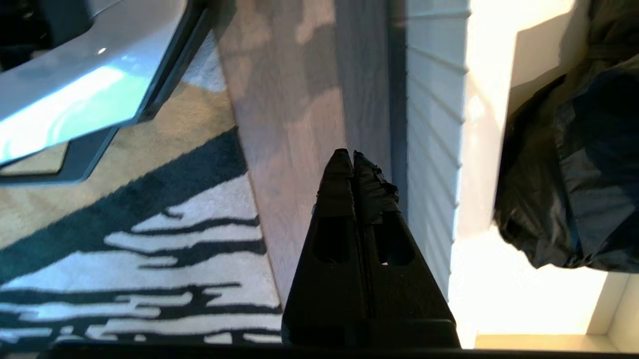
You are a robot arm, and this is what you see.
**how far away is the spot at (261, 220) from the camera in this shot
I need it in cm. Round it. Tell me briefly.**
About 66 centimeters.

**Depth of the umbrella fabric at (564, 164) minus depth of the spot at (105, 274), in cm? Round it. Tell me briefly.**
Looks like -55 centimeters.

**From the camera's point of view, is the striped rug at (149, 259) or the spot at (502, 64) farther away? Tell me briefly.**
I think the striped rug at (149, 259).

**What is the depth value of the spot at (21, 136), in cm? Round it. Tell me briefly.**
Looks like 35 centimeters.

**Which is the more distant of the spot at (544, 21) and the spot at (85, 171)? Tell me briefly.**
The spot at (85, 171).

